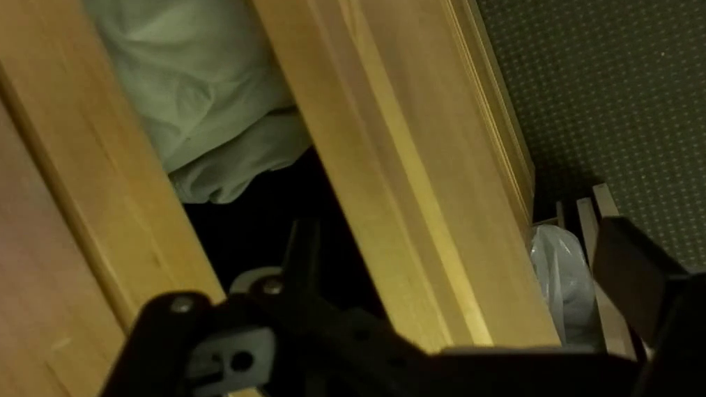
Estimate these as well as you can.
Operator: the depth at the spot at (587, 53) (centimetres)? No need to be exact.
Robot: About 124 cm.
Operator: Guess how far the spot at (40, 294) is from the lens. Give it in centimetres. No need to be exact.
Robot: About 13 cm.
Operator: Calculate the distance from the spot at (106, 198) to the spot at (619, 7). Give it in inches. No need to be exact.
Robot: About 52 in.
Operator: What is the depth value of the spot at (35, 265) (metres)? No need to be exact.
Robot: About 0.13 m.
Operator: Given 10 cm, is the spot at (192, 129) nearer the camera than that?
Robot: No.
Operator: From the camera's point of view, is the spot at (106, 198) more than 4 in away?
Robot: Yes.
